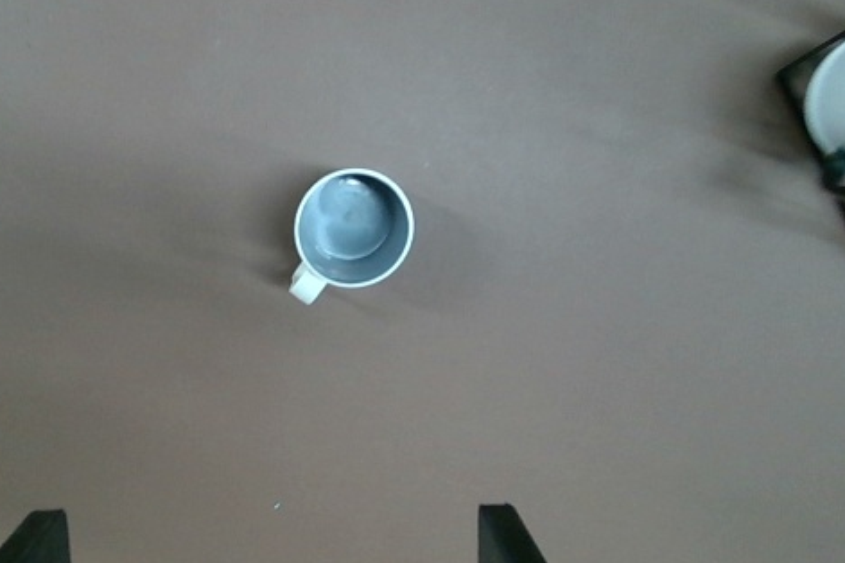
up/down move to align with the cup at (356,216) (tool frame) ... up: 52 mm
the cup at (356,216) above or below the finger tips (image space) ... above
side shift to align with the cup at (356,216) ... right: 42 mm
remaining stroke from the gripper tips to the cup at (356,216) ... 412 mm
